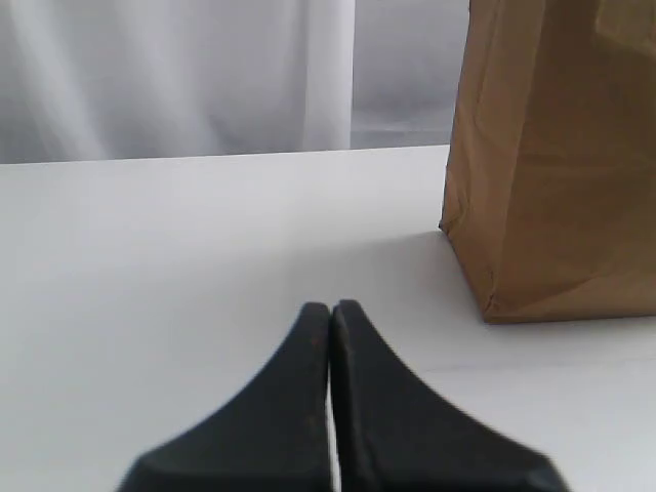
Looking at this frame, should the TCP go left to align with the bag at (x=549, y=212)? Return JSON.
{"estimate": false}
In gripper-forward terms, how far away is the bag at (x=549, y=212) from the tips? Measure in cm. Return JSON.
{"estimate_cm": 20.5}
